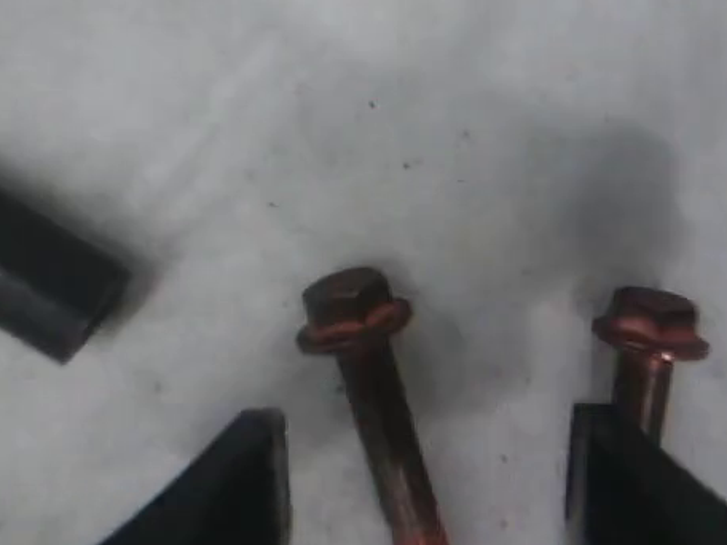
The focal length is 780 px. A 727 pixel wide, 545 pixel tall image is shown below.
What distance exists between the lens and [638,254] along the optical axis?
157 mm

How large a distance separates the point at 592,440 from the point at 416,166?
6.7 centimetres

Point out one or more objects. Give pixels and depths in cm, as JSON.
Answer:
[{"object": "black sleeve", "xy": [7, 281], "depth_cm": 12.7}]

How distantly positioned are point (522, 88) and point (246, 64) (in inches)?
2.07

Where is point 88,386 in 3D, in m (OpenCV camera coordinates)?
(-0.049, 0.020, 0.146)

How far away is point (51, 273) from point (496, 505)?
9.3 cm

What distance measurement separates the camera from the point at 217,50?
0.143m

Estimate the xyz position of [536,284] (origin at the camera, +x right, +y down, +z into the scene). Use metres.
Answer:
(0.034, 0.002, 0.155)

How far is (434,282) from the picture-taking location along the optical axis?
15.2 cm

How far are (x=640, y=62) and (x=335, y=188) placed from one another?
66 mm

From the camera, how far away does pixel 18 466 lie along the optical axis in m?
0.146

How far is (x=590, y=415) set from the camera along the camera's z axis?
0.108 meters

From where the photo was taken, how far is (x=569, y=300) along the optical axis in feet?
0.511

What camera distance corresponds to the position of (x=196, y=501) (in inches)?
3.53

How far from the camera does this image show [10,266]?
12.7 centimetres
